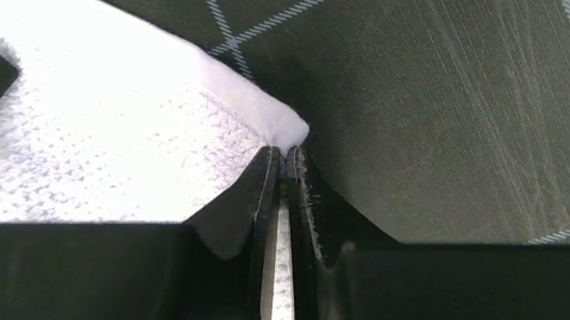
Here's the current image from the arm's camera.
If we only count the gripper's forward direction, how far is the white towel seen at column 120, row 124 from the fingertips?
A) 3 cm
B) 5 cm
A
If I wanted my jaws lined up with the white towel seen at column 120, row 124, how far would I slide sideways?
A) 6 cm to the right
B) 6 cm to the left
B
